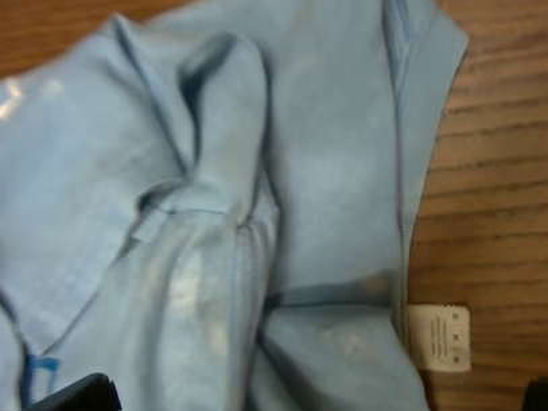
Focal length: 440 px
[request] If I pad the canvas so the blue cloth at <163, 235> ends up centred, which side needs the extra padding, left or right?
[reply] left
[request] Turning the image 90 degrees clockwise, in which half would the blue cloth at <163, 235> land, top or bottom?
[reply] top
